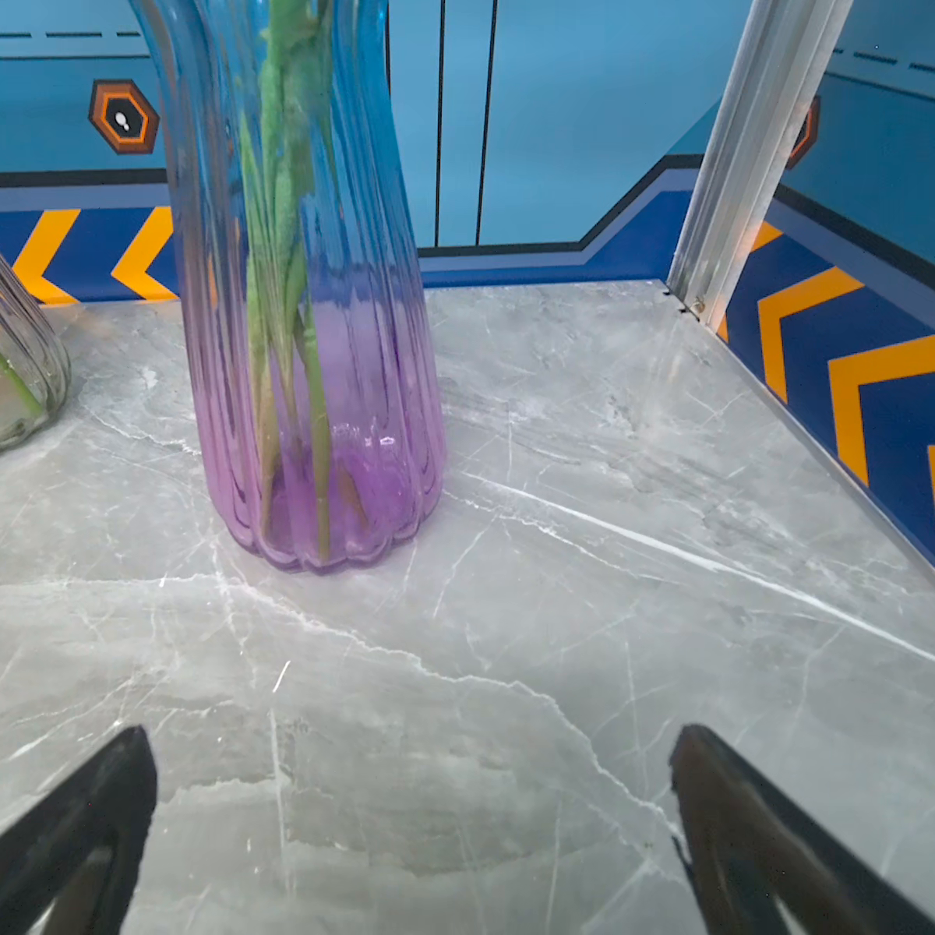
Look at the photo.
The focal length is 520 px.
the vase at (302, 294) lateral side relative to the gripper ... Left
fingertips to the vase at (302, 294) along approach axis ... 116 millimetres
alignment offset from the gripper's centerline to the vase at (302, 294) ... 39 millimetres left / 55 millimetres up
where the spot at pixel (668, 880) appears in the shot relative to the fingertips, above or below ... Below
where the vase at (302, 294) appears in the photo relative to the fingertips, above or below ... Above
